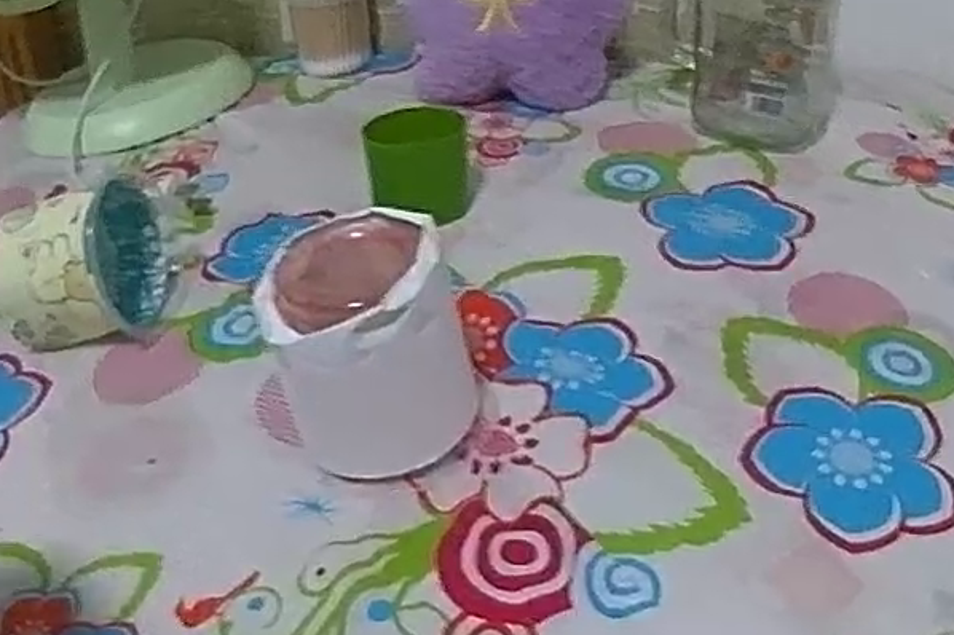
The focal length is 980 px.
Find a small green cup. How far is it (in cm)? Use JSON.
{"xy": [417, 149], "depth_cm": 44.6}
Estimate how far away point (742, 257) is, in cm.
45.0
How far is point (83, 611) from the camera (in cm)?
29.1
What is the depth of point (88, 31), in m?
0.573
